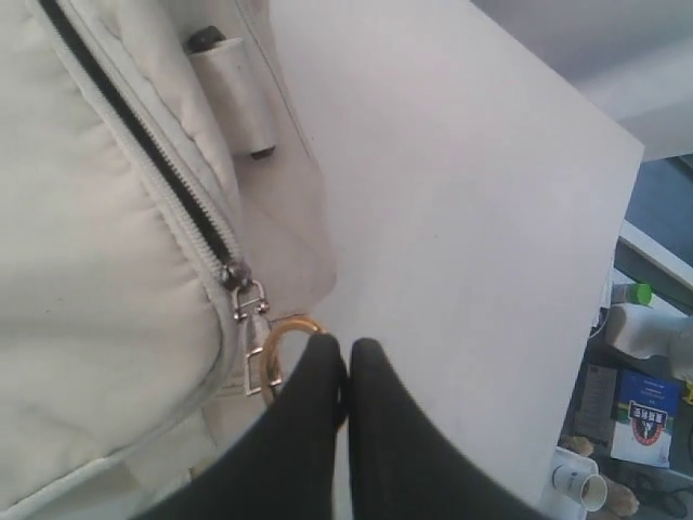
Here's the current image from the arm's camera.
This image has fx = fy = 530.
the track near (142, 163) depth value = 0.195 m
farther item, the surface at (543, 35) vs the surface at (338, 210) = the surface at (543, 35)
larger camera distance the surface at (158, 250) or the surface at (399, 124) = the surface at (399, 124)
line length the track near (142, 163) to the surface at (338, 210) = 0.208 m
the surface at (547, 302) distance to camera = 0.468 m
direct distance the surface at (547, 302)–the surface at (523, 242) = 0.058 m
